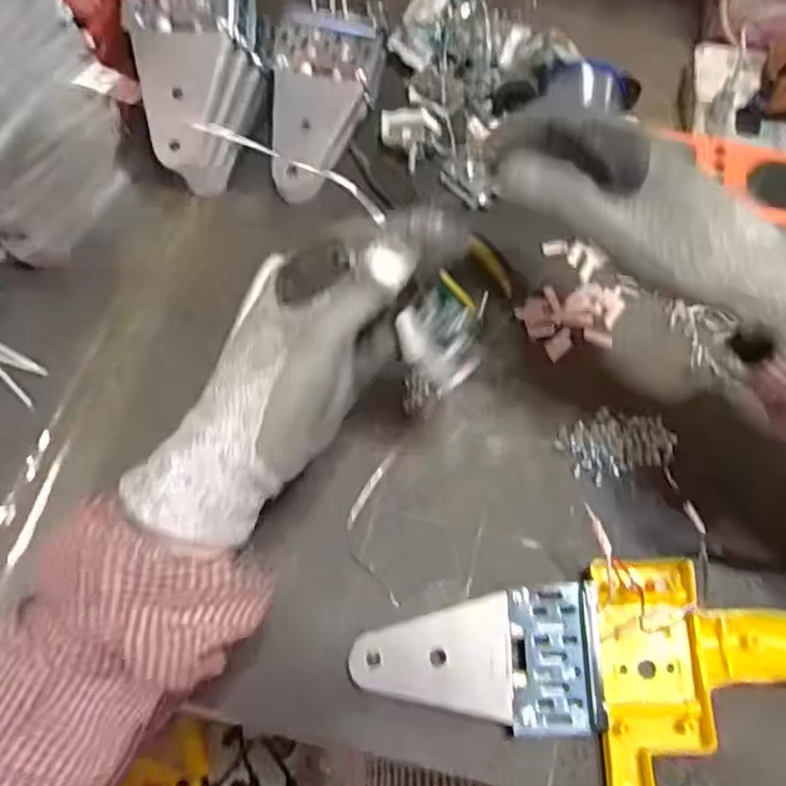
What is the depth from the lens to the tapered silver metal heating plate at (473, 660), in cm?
40.9
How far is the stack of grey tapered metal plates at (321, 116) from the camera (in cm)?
55.1
